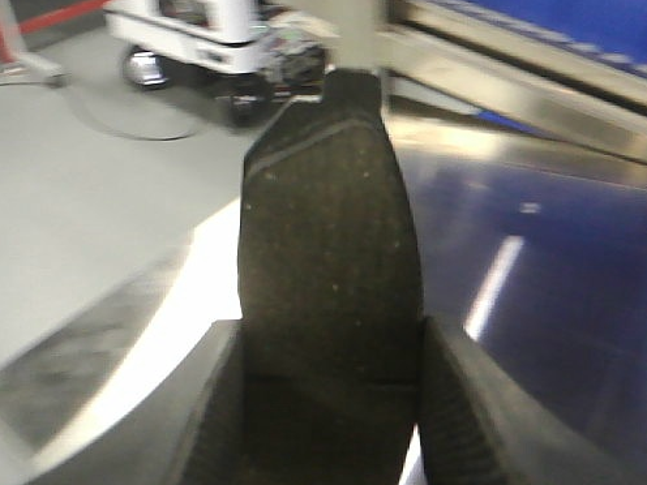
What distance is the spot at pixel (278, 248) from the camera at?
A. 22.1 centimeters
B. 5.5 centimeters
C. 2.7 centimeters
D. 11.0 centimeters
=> D
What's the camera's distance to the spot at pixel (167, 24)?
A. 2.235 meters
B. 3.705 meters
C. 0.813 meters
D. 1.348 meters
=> A
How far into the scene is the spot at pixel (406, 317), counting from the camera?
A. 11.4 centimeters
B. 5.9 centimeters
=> A
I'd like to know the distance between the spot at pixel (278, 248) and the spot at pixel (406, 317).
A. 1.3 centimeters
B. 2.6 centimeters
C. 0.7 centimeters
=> B
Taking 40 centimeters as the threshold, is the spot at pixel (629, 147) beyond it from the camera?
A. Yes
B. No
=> A
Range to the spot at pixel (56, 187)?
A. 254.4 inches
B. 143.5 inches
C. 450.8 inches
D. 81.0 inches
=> D
